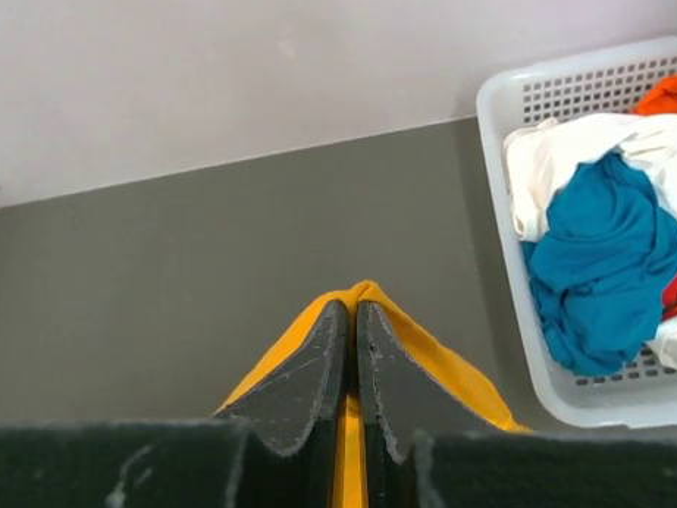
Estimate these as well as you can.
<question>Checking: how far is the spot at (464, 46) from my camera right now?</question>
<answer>57.8 cm</answer>
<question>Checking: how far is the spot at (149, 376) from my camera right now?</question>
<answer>64.5 cm</answer>
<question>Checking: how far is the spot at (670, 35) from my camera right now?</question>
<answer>57.2 cm</answer>
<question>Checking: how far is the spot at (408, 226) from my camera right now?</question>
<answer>64.2 cm</answer>
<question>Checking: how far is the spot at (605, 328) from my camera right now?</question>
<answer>45.8 cm</answer>
